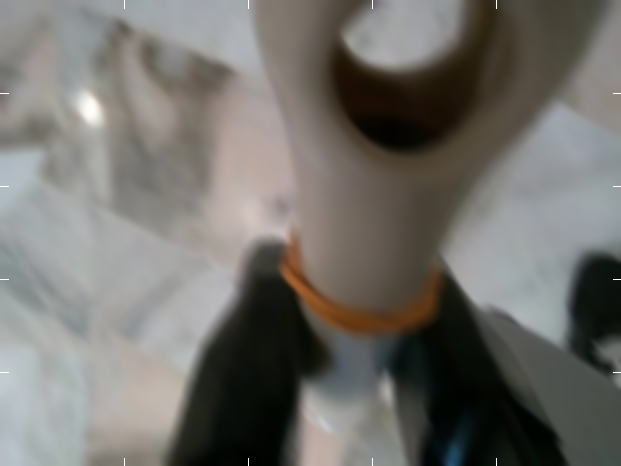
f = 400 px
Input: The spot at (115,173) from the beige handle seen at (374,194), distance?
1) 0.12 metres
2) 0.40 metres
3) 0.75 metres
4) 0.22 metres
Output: 3)
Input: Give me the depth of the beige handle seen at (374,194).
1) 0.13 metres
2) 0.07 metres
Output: 2)
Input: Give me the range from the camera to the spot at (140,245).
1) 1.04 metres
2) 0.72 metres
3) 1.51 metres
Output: 2)
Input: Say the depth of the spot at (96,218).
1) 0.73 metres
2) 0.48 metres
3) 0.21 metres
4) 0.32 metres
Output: 1)
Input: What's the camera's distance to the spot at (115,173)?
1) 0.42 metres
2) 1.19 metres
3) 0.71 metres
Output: 3)
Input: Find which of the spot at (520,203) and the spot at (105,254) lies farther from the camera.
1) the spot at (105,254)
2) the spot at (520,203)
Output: 1)
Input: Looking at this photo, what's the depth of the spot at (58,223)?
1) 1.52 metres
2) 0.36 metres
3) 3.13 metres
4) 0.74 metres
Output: 4)
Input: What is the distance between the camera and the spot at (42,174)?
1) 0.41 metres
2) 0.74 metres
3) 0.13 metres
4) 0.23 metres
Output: 2)
